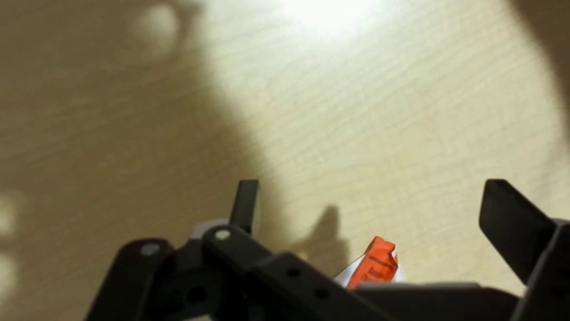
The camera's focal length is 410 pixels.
I'd like the distance from the camera to the spot at pixel (387, 224). Measure in mm. -> Approx. 305 millimetres.
What depth does the camera see the tan table at (395, 138) at? Measure in mm. -> Approx. 294 millimetres.
What's the distance to the spot at pixel (126, 63) from the camera position? Measure in mm. -> Approx. 263 millimetres.
Find the distance between the spot at pixel (45, 150) and the camera. Measure in mm. -> Approx. 267 millimetres.
Is the spot at pixel (80, 259) more than 400 millimetres from where the picture was taken? Write 1 for yes and 0 for no. -> 0
